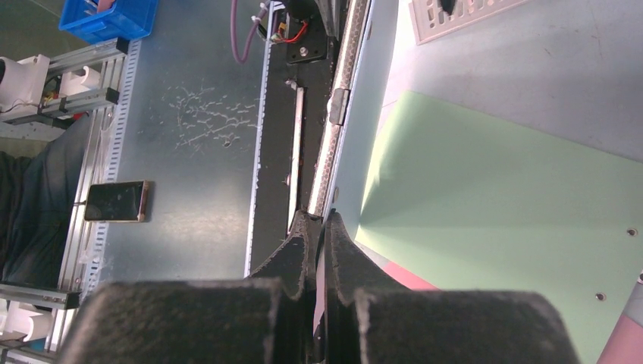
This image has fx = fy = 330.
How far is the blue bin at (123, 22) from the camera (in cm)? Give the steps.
Physical size ≈ 20.3 cm
Opposite edges: (60, 21), (152, 21)
Apparent size = 152 − 60 = 92 px
Distance = focal length × physical size ÷ apparent size = 330 × 20.3 ÷ 92 = 72.8 cm
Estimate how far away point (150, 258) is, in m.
0.58
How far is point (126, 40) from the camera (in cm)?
72.6
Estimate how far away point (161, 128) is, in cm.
63.4
